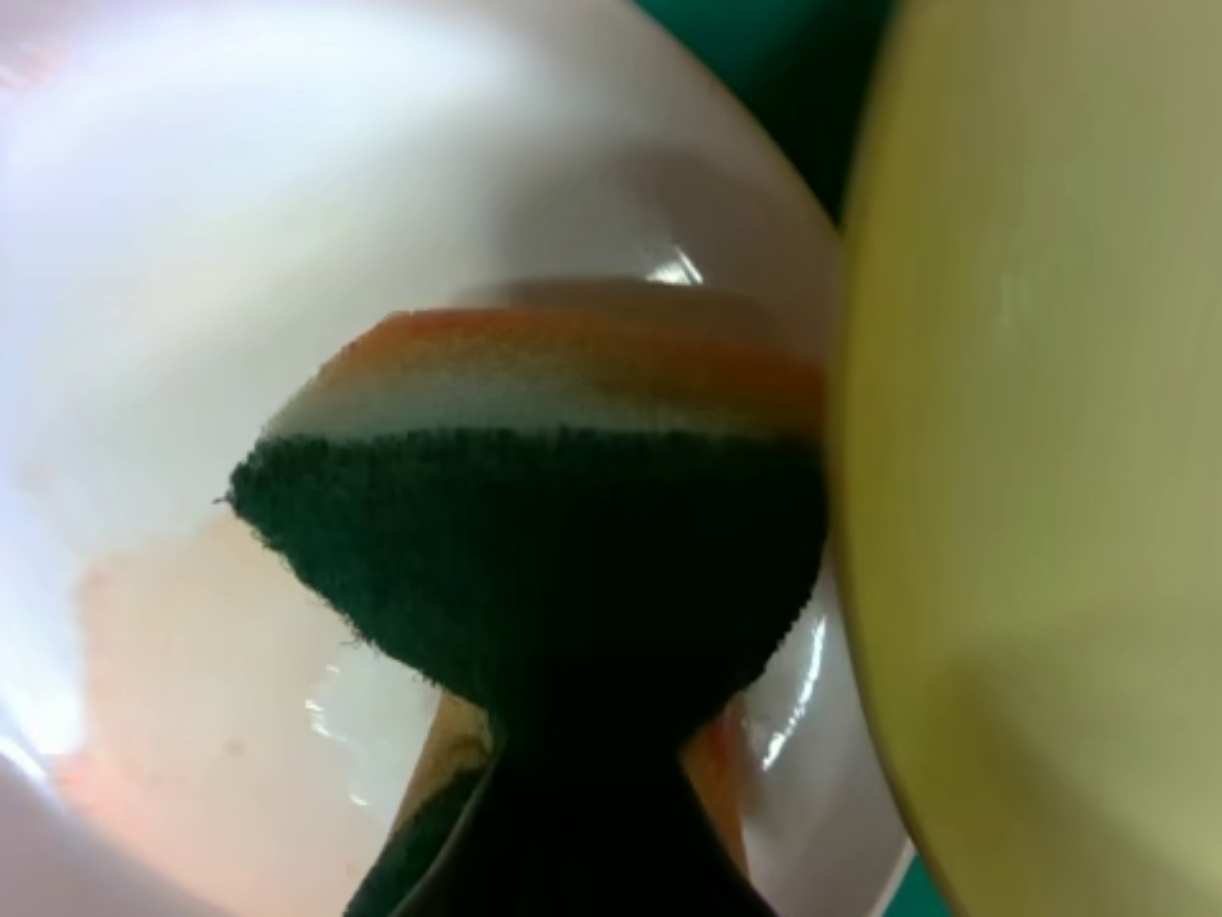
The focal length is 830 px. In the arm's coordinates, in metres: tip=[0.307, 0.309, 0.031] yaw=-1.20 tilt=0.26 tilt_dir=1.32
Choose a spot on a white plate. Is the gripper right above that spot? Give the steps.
White plate: pixel (123, 194)
Going straight down, the gripper lands at: (616, 661)
Offset right in the image ≈ -0.074 m
Offset up in the image ≈ 0.063 m
Image right, in the arm's axes = (cos(yaw), sin(yaw)) = (cos(-1.20), sin(-1.20)) = (0.362, -0.932)
Image up, in the arm's axes = (-sin(yaw), cos(yaw)) = (0.932, 0.362)
Move = offset right × image right + offset up × image up = -0.074 × (0.362, -0.932) + 0.063 × (0.932, 0.362) = (0.032, 0.092) m
New position = tip + move = (0.307, 0.309) + (0.032, 0.092) = (0.339, 0.401) m
Length of the move = √(0.032² + 0.092²) = 0.097 m
Lined up (within 0.02 m)? 0.097 ≥ 0.02, so no
